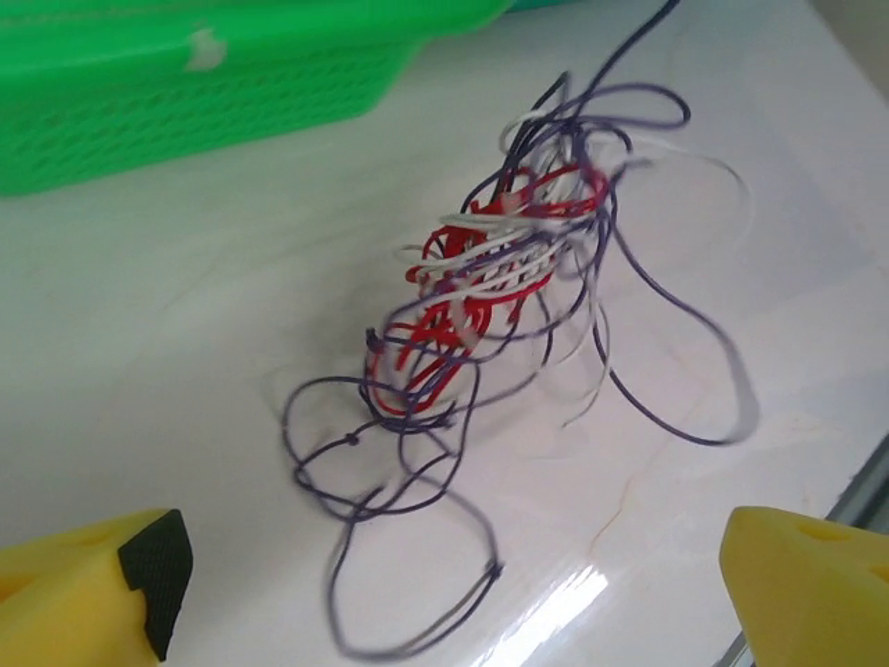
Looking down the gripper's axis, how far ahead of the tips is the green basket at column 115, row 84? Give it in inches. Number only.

3.5

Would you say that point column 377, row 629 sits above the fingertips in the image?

no

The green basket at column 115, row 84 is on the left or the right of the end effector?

left

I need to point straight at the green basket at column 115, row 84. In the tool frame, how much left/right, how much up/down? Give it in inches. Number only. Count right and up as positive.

(-3.5, 2.7)

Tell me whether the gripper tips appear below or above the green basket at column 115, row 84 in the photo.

below

